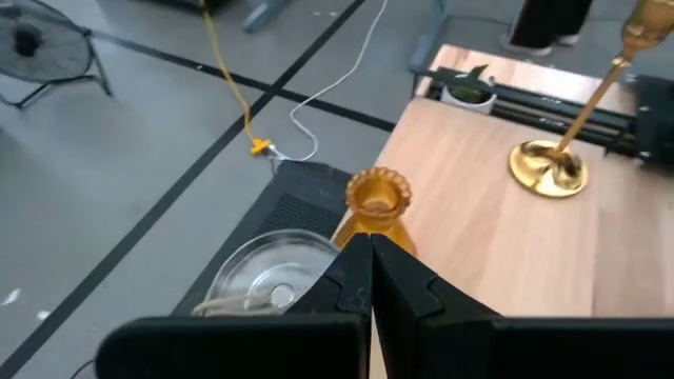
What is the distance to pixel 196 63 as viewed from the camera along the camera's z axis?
2.160m

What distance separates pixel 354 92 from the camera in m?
1.940

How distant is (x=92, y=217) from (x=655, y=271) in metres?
1.844

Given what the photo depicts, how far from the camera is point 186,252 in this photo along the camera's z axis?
1.386 meters

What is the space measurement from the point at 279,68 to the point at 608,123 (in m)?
1.871

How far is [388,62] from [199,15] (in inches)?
59.42

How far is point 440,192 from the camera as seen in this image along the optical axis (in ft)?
1.014

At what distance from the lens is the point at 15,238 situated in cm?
145.2

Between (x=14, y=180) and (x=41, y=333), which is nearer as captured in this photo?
(x=41, y=333)

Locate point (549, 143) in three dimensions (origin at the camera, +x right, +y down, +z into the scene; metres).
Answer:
(0.207, -0.049, 0.334)

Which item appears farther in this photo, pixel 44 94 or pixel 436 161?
pixel 44 94

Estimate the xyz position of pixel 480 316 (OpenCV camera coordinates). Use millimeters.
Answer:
(24, 21, 57)

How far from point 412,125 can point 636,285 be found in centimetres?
33.0

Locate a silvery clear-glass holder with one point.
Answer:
[263, 279]

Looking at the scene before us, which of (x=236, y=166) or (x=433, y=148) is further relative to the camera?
(x=236, y=166)

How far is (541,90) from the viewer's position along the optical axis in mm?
602

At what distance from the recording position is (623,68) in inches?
8.97

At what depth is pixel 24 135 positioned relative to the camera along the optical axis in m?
1.829
